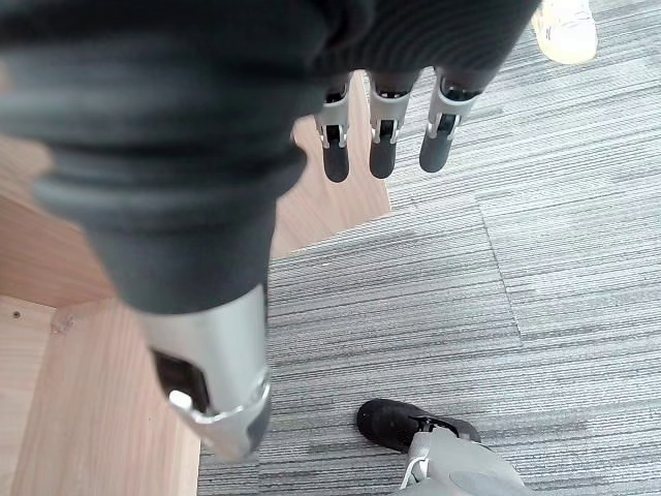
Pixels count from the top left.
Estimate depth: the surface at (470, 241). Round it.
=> 59 cm
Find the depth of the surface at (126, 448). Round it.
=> 43 cm
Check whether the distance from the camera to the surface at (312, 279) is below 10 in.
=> no
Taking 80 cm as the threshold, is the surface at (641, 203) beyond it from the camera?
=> no
